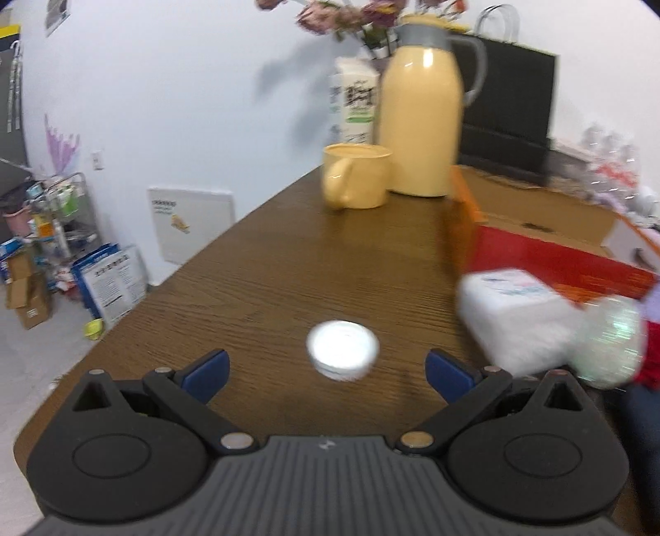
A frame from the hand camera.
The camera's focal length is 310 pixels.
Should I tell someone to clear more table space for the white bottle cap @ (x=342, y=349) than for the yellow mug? no
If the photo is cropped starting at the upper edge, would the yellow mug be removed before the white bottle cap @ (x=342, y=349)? yes
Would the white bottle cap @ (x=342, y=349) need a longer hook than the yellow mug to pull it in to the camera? no
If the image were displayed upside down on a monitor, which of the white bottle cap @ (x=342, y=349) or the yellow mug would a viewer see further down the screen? the yellow mug
